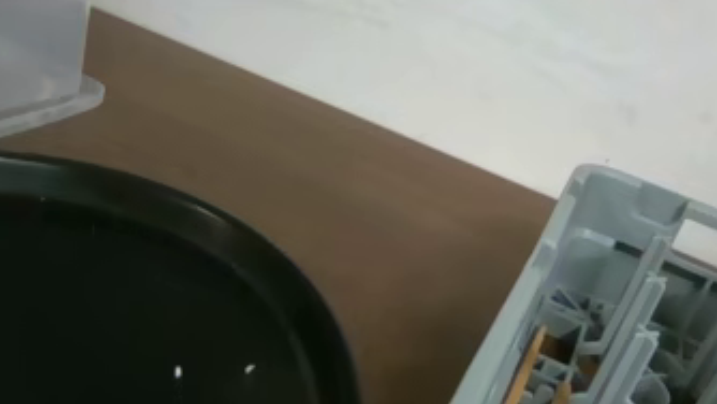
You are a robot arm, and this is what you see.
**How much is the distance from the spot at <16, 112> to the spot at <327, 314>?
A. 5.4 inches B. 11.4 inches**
B

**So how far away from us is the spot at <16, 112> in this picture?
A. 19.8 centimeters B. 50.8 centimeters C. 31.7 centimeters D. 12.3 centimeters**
B

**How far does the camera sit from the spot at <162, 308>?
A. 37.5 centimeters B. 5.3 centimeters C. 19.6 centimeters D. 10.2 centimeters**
A

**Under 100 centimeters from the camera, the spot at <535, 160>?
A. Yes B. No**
A

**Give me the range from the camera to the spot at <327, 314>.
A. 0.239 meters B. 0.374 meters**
B

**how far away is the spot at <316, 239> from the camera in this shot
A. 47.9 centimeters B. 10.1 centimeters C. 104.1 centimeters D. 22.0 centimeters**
A

